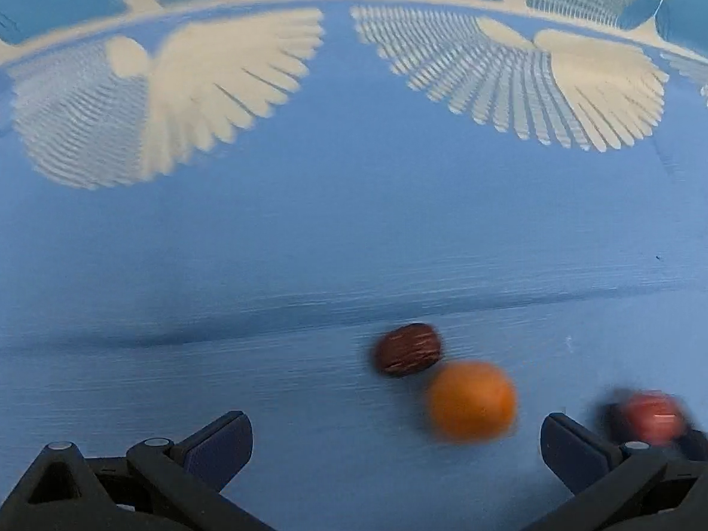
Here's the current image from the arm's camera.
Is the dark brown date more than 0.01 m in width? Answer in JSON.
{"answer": true}
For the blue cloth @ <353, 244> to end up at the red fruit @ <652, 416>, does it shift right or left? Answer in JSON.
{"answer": "right"}
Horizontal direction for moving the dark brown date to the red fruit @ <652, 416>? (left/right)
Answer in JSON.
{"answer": "right"}
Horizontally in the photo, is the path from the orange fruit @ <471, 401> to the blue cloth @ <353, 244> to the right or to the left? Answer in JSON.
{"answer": "left"}
